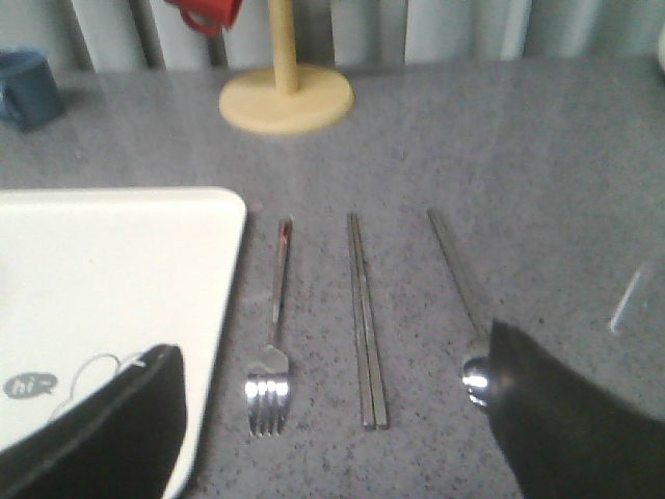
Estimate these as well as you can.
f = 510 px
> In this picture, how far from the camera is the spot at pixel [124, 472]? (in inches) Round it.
3 in.
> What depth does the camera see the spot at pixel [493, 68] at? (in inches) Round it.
24 in.
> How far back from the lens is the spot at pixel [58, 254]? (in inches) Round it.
16 in.
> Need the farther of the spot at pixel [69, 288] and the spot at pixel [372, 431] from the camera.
The spot at pixel [69, 288].
